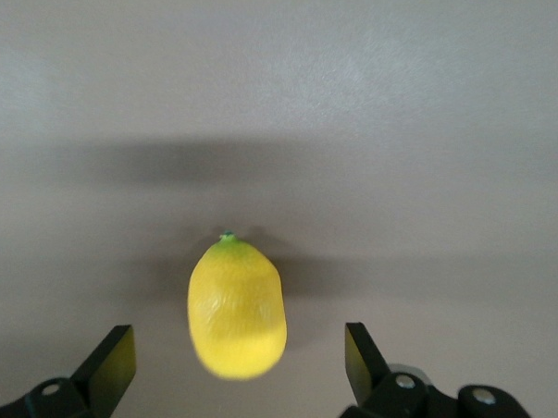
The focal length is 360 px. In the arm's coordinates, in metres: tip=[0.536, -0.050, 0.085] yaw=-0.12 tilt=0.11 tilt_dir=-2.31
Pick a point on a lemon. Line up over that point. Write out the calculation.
Lemon: at (238, 307)
Where the gripper would land: (248, 292)
Gap right in the image ≈ -0.005 m
Gap up in the image ≈ -0.007 m
Image right, in the arm's axes = (cos(yaw), sin(yaw)) = (cos(-0.12), sin(-0.12)) = (0.993, -0.120)
Image up, in the arm's axes = (-sin(yaw), cos(yaw)) = (0.120, 0.993)
Move = gap right × image right + gap up × image up = -0.005 × (0.993, -0.120) + (-0.007) × (0.120, 0.993) = (-0.006, -0.006) m
Goal = tip + move = (0.536, -0.050) + (-0.006, -0.006) = (0.530, -0.056) m
Distance to move = √((-0.006)² + (-0.006)²) = 0.008 m
Lined up to begin with (within 0.02 m)? 0.008 < 0.02, so yes
